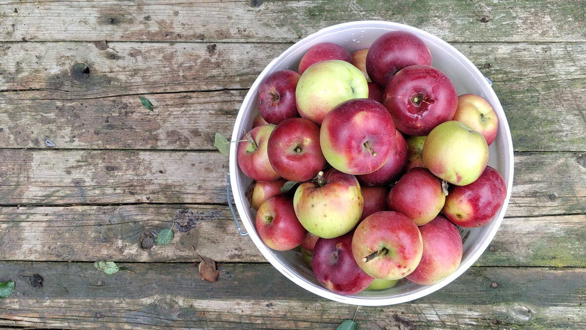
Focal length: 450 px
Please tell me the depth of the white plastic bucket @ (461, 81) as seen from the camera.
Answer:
50.7 centimeters
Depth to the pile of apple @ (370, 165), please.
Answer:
40.3 centimeters
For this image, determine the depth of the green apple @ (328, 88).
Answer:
42.1 centimeters
